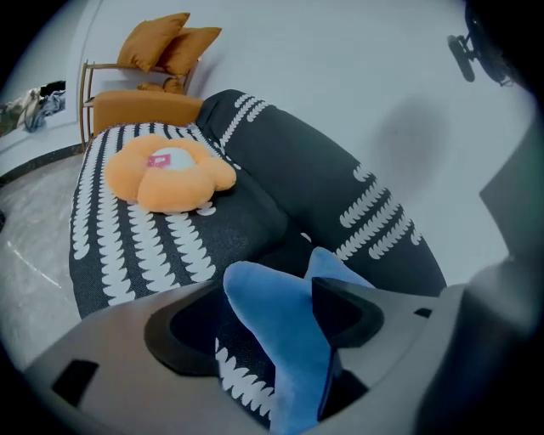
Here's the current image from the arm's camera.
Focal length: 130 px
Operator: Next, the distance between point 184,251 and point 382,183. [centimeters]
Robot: 54.2
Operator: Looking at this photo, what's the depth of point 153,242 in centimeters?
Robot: 17.2
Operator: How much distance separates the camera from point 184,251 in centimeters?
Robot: 19.5
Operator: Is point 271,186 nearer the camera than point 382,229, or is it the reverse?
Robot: point 382,229
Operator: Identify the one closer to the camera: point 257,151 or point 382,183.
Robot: point 382,183
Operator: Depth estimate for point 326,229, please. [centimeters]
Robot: 38.1
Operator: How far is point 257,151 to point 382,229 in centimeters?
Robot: 50.3
